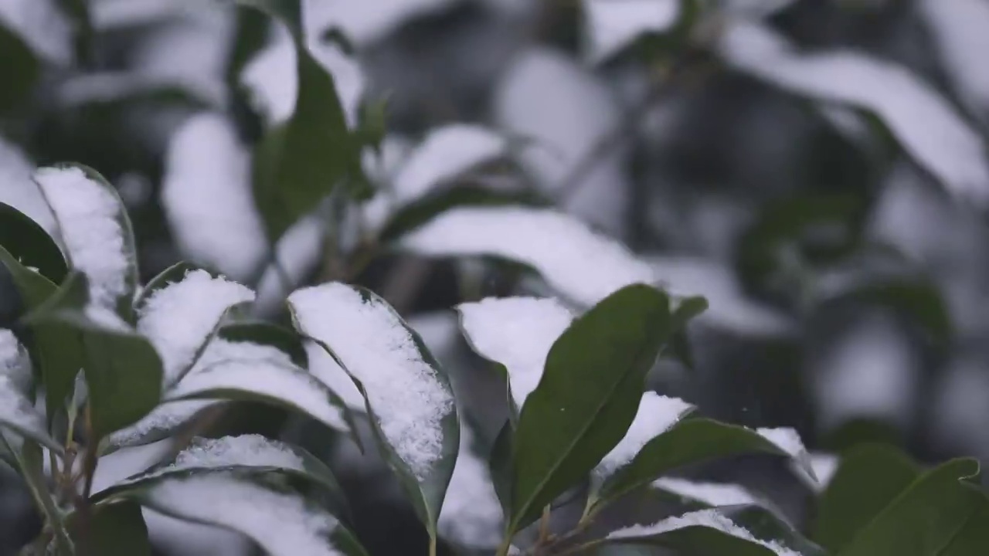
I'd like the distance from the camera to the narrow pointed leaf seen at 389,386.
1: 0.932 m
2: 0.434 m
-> 2: 0.434 m
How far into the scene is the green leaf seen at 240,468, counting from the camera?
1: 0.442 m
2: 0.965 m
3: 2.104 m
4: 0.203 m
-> 1: 0.442 m
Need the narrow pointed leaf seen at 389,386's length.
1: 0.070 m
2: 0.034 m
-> 1: 0.070 m
